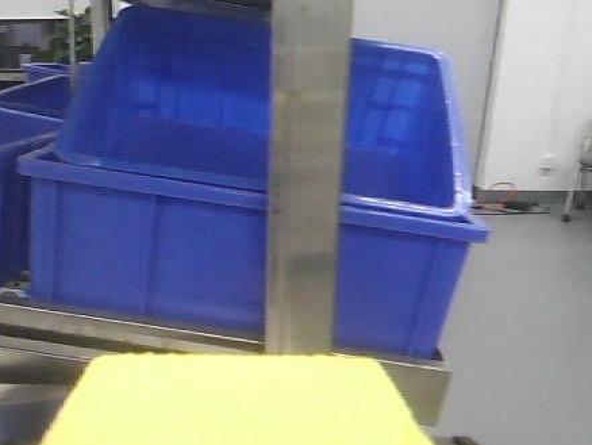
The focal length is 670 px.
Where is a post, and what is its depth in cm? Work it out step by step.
Position in the image: (307, 176)
Edge pixels: (269, 176), (340, 177)
Apparent size = sqrt((340 - 269)**2 + (177 - 176)**2) = 71 px
Actual size ~ 6.1 cm
Depth = focal length * actual size / apparent size = 670 * 6.1 / 71 = 57.6 cm
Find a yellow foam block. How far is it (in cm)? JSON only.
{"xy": [237, 418], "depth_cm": 8.3}
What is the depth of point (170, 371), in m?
0.097
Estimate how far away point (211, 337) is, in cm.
68.2
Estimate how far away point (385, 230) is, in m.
0.660
